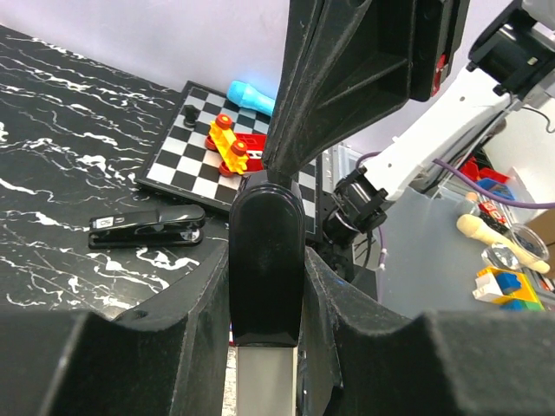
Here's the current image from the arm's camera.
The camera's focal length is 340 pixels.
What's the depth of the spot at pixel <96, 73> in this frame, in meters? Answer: Roughly 0.657 m from the viewpoint.
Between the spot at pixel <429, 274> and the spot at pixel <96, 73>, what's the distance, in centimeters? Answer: Close to 75.6 cm.
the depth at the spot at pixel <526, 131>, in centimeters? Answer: Roughly 266.1 cm.
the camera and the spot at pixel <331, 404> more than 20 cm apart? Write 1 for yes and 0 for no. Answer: 0
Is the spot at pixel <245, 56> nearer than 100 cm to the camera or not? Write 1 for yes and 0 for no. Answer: 1
